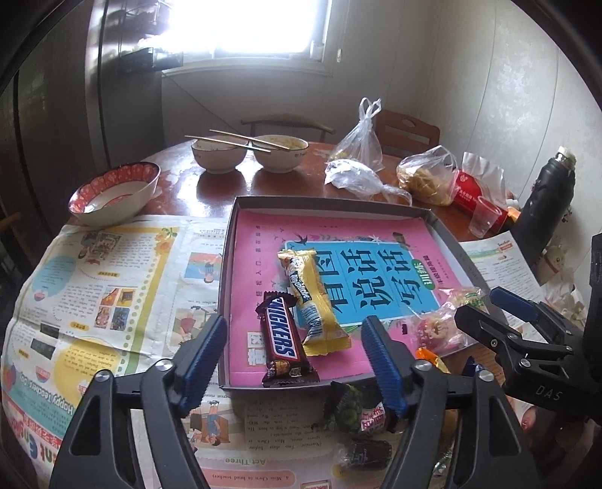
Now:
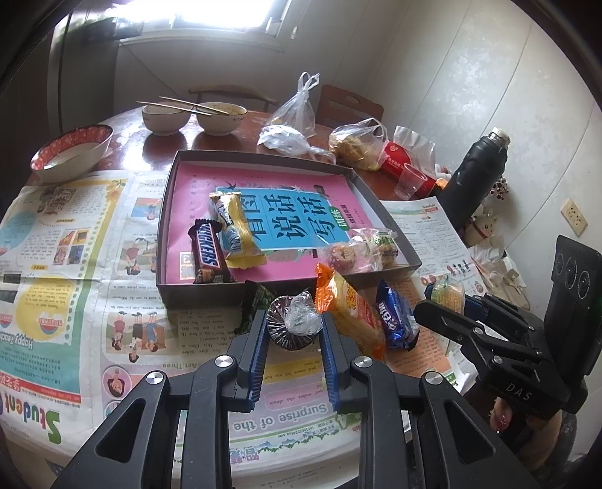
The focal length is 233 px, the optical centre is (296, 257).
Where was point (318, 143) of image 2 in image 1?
[386, 176]
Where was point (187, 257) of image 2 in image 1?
[255, 338]
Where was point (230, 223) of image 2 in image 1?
[307, 298]
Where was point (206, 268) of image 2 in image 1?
[280, 359]
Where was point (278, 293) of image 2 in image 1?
[367, 390]
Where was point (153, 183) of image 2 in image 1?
[210, 234]
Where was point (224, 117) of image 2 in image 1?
[285, 153]
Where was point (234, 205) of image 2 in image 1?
[310, 272]
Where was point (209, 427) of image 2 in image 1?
on the gripper
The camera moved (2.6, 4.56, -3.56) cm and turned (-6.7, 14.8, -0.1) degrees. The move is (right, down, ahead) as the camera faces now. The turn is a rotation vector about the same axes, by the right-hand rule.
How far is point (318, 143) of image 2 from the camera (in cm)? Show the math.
In image 1: (386, 176)
Lens distortion: too large to triangulate
Estimated depth ~ 57.5 cm
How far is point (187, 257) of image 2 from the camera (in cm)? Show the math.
In image 1: (255, 338)
Lens distortion: too large to triangulate
Estimated depth ~ 20.8 cm
